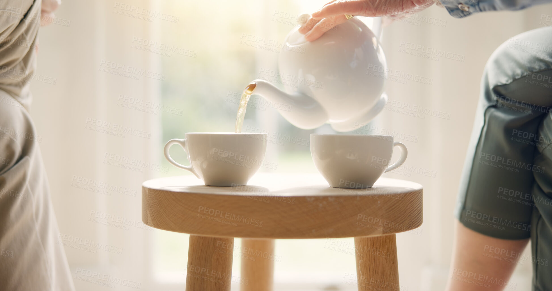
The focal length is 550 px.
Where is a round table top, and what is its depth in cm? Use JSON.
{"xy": [281, 208], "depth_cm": 56.9}
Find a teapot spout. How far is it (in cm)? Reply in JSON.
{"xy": [293, 105], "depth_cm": 69.0}
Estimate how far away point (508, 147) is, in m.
0.78
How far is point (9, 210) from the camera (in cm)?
63.5
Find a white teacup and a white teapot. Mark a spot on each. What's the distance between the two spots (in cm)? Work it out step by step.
White teacup: pixel (222, 155), depth ≈ 63.0 cm
White teapot: pixel (329, 78), depth ≈ 68.6 cm
Offset across the image ≈ 15.9 cm
Depth offset = 68.6 - 63.0 = 5.6 cm
Distance = sqrt(offset across the image^2 + depth offset^2) = sqrt(15.9^2 + 5.6^2) = 16.9 cm
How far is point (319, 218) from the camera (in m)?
0.57
